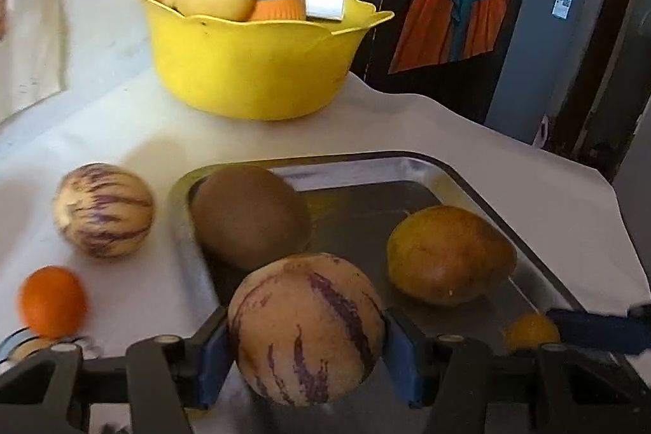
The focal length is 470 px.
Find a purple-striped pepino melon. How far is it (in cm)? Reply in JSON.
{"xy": [308, 330], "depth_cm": 12.0}
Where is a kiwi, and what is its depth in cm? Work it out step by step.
Location: (250, 216)
Edges: (195, 236), (299, 193)
Apparent size = √((299 − 195)² + (236 − 193)²) = 113 px
True size ≈ 5.7 cm
Distance from the camera = focal length × true size ÷ apparent size = 470 × 5.7 ÷ 113 = 23.7 cm
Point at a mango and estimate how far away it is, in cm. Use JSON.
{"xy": [450, 263], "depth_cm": 21.7}
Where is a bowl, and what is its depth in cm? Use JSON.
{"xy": [253, 63], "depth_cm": 31.6}
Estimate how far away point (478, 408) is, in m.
0.071
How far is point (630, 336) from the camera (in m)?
0.167
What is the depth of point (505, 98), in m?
1.665
